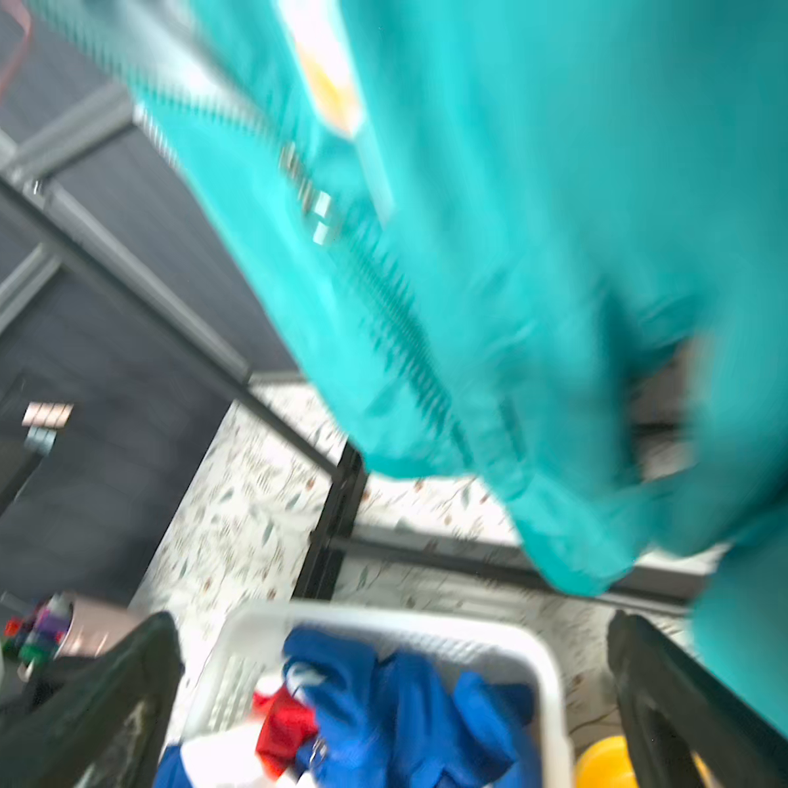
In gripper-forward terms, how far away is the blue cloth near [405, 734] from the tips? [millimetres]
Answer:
127 mm more.
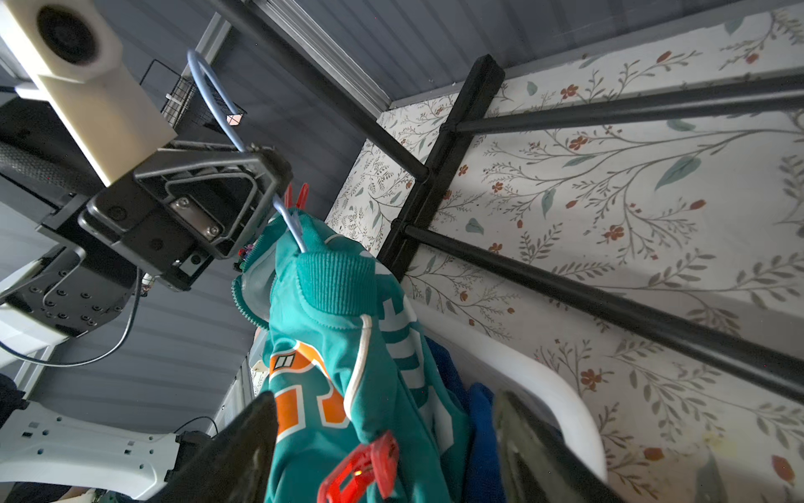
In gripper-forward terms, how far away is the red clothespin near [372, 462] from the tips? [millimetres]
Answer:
10 mm more.
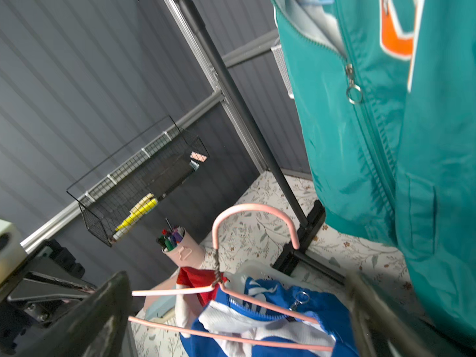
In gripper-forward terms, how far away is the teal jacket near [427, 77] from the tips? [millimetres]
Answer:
95 mm more.
